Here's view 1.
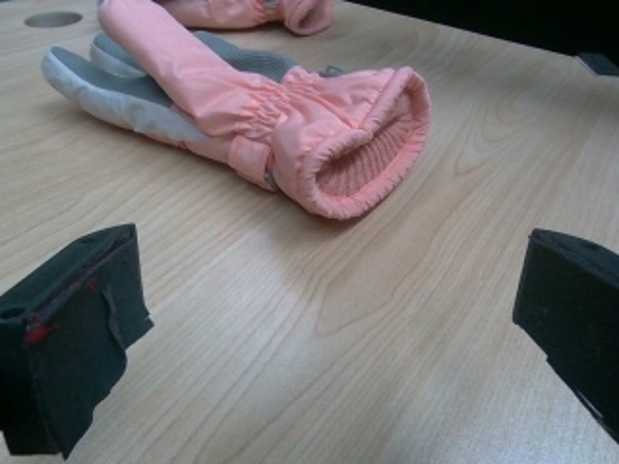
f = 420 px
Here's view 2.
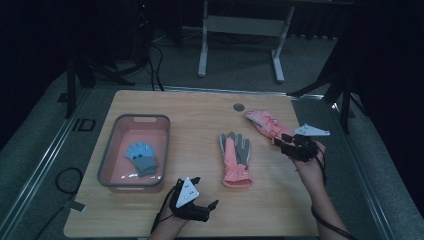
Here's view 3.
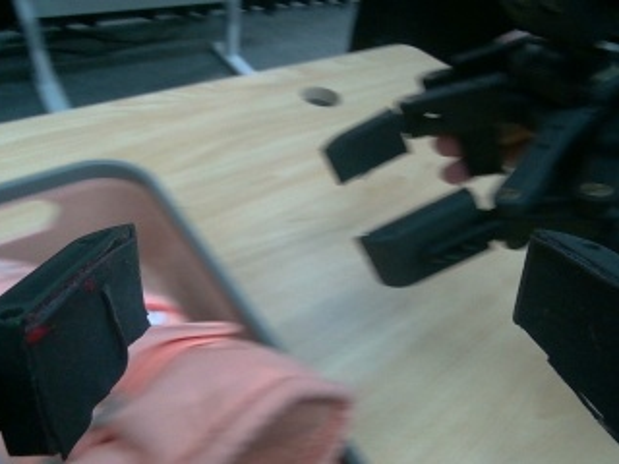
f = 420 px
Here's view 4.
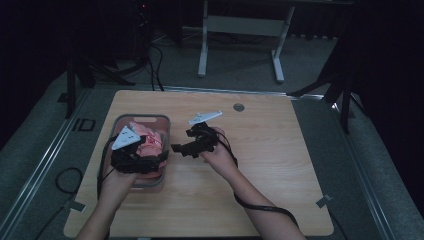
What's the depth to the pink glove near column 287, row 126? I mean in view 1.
0.172 m or so.
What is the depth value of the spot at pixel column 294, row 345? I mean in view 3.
The depth is 0.284 m.
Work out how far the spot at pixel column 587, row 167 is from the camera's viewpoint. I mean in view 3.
About 0.125 m.
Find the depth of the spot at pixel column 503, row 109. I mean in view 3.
It's about 0.183 m away.
